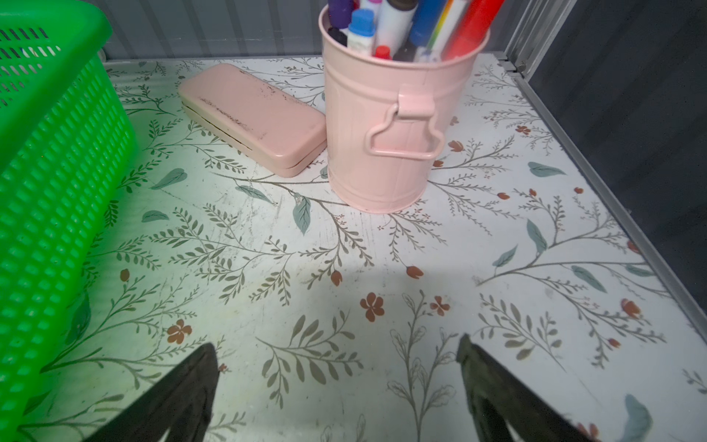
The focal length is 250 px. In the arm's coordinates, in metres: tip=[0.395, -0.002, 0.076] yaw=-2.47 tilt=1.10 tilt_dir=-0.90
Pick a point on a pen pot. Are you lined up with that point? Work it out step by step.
Pen pot: at (382, 126)
Spot straight below the gripper: (342, 377)
Gap right in the picture ≈ 0.020 m
Gap up in the picture ≈ 0.109 m
Picture right, in the arm's axes = (cos(yaw), sin(yaw)) = (cos(-2.47), sin(-2.47)) = (-0.783, -0.622)
Picture up, in the arm's axes = (-sin(yaw), cos(yaw)) = (0.622, -0.783)
Move = gap right · picture right + gap up · picture up = 0.020 · (-0.783, -0.622) + 0.109 · (0.622, -0.783) = (0.052, -0.098) m
Goal = tip + move = (0.395, -0.002) + (0.052, -0.098) = (0.447, -0.100) m
Distance to move = √(0.052² + (-0.098)²) = 0.111 m
Lined up (within 0.02 m)? 0.111 ≥ 0.02, so no
